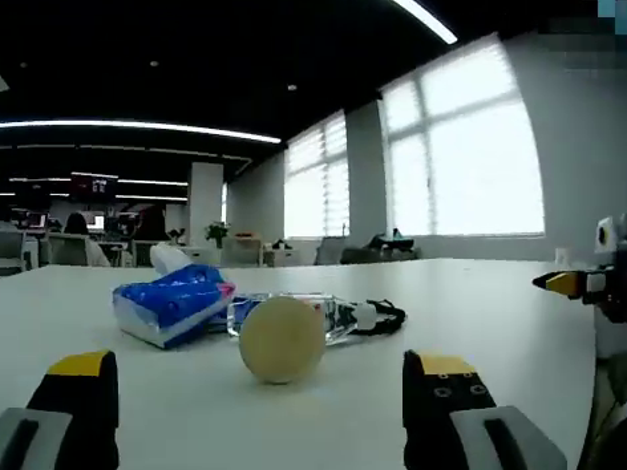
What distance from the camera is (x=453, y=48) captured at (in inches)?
94.52

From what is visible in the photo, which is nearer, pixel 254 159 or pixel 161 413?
pixel 161 413

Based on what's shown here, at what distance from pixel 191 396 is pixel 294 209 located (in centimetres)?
503.9

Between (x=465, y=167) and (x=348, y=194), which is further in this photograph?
(x=348, y=194)

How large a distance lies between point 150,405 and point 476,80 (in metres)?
3.31

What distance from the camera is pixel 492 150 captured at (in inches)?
87.52

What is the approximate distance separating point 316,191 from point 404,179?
1.75 metres

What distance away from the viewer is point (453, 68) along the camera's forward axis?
8.151ft

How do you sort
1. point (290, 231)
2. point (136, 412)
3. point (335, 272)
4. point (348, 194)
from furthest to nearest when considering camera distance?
1. point (290, 231)
2. point (348, 194)
3. point (335, 272)
4. point (136, 412)

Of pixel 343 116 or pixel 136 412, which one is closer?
pixel 136 412

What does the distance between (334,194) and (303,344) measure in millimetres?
4139

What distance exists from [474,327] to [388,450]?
11.77 inches

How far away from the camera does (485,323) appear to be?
0.37 meters

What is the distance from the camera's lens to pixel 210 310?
1.036ft

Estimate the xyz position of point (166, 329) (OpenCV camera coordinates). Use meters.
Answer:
(-0.154, 0.105, 0.261)

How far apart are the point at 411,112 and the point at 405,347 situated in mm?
3430

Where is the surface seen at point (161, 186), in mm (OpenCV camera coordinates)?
(-3047, -974, 5018)

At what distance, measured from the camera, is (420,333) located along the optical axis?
35.4cm

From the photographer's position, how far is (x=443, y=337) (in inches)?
12.95

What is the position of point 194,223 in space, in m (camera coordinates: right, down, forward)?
(-2.297, -0.209, 5.107)

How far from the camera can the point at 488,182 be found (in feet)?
7.50

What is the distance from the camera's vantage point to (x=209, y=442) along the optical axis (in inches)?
5.01

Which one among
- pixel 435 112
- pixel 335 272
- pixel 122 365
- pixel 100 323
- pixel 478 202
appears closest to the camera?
pixel 122 365
